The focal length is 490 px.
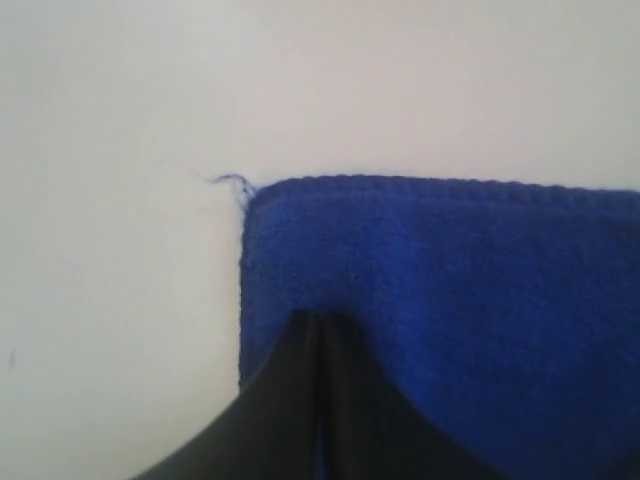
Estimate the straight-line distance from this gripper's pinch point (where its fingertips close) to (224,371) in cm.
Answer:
2.9

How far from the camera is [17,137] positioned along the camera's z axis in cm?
17.0

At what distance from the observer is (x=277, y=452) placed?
0.063 meters

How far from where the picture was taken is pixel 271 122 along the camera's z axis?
0.475 ft

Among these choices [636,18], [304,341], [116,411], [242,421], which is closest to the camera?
[242,421]

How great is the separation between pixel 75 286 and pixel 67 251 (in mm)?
12

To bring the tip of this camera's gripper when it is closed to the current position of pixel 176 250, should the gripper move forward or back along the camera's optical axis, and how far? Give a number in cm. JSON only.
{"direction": "forward", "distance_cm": 2.6}

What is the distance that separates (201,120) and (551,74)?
0.098 meters

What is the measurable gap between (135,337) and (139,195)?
0.141 feet

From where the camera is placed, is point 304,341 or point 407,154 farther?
point 407,154

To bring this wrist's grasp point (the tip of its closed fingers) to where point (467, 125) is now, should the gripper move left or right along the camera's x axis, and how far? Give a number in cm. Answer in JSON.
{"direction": "right", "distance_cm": 3.9}

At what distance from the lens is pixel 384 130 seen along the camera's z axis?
133 millimetres

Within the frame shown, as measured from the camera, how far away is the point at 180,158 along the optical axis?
15.2 cm

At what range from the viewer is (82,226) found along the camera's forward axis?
0.157m

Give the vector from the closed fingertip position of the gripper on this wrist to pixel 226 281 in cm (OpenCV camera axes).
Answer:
(-2.5, -1.4, 1.8)

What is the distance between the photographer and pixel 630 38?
0.119 m

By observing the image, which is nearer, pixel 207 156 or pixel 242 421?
pixel 242 421

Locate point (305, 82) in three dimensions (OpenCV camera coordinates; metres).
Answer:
(-0.004, -0.040, 0.144)

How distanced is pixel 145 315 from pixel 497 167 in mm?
106

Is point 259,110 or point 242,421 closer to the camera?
point 242,421

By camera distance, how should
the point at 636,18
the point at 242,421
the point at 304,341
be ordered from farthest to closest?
1. the point at 636,18
2. the point at 304,341
3. the point at 242,421

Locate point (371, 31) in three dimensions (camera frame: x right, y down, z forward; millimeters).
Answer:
(15, -53, 141)

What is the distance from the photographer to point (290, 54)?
148 millimetres

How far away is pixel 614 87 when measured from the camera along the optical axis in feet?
0.387

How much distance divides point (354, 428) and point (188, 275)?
85mm

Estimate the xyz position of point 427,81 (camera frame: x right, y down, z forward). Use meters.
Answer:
(0.029, -0.037, 0.133)

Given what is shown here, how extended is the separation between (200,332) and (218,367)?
0.036ft
